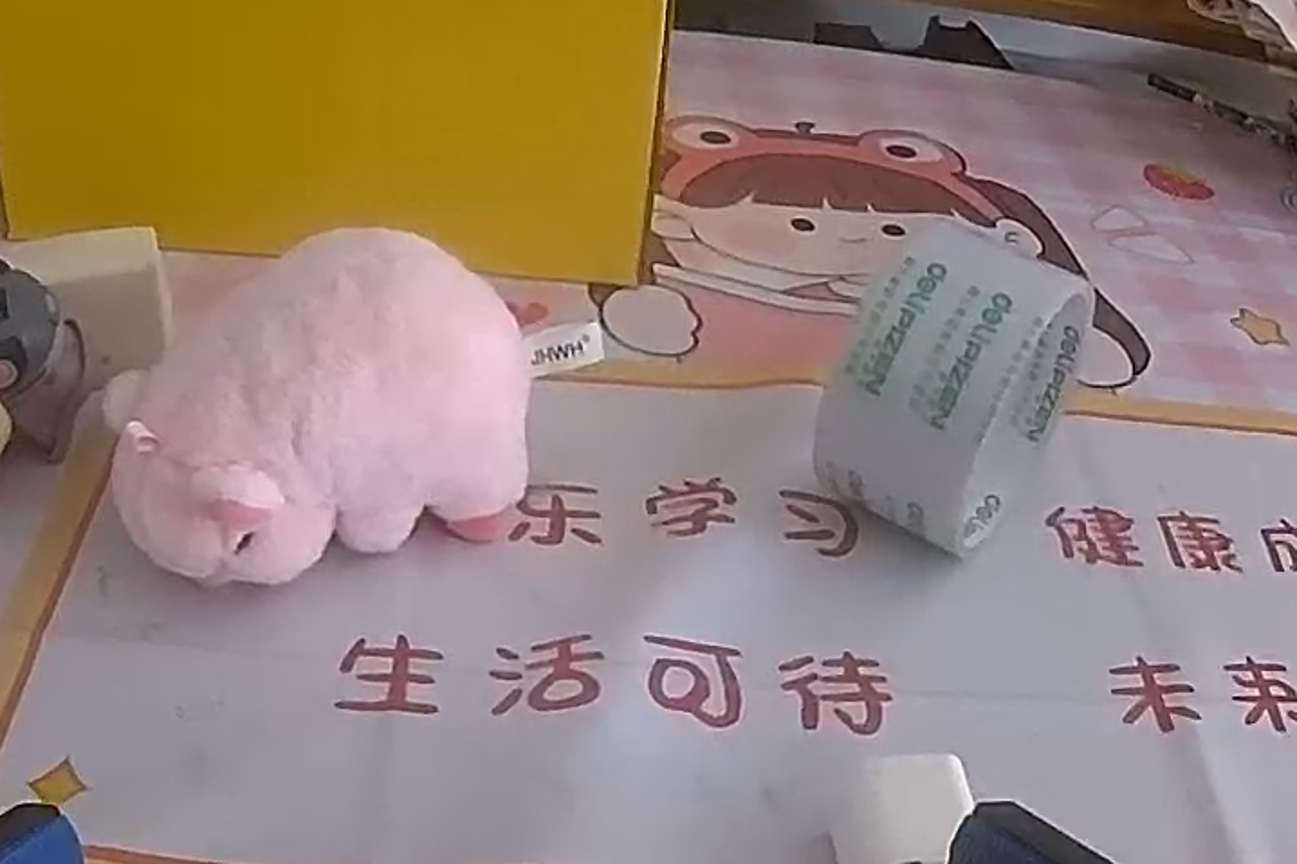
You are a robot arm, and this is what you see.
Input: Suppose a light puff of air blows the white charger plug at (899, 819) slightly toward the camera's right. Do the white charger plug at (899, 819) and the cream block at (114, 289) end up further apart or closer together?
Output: further apart
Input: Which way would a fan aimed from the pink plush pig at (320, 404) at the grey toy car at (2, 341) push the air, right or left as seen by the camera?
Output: left
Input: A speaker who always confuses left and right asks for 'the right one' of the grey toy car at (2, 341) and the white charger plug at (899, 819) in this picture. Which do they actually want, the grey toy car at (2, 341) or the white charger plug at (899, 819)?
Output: the grey toy car
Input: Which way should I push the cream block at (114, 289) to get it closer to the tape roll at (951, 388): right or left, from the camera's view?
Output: right
